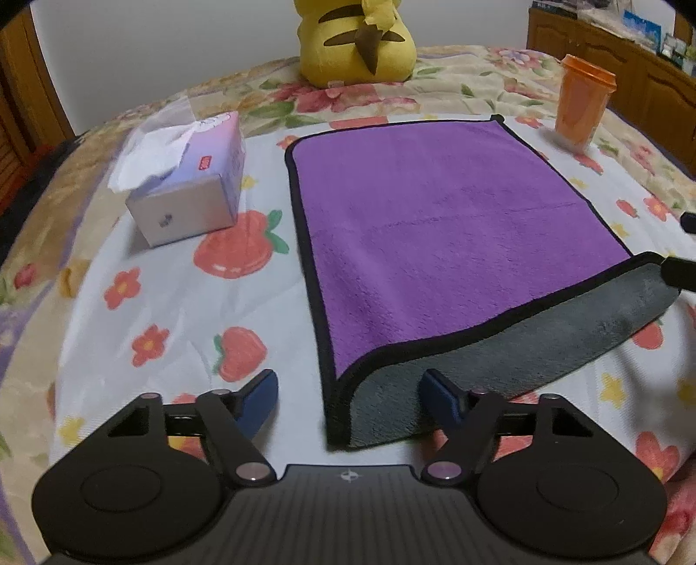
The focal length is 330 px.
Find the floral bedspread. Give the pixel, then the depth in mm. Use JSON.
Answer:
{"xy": [144, 304], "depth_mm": 220}

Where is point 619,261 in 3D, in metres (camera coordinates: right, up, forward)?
(0.241, 0.036, 0.217)

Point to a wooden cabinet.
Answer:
(609, 48)

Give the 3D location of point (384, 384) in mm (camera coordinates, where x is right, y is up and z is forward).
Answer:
(16, -40, 151)

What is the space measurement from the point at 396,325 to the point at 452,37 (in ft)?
6.021

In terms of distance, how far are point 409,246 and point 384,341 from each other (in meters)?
0.082

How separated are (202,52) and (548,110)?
1.394 meters

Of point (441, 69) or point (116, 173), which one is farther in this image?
point (441, 69)

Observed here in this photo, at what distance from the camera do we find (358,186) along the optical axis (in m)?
0.281

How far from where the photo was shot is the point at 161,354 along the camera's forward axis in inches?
7.54

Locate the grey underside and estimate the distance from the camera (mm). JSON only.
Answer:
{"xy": [500, 361], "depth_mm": 163}

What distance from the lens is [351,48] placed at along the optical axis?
45.2 cm

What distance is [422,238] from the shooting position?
23.7 centimetres

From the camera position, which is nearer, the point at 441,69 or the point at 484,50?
the point at 441,69

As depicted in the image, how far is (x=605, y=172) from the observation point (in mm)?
319

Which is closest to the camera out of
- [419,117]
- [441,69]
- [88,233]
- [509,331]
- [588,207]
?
[509,331]

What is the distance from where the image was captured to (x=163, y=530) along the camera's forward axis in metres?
0.037

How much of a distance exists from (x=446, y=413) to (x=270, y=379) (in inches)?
2.96

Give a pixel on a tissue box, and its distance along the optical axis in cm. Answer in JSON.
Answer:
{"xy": [192, 183], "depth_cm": 22.3}

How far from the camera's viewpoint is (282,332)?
199 mm

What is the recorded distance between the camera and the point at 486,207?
0.257 m

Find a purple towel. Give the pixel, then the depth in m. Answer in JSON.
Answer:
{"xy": [440, 230], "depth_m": 0.241}
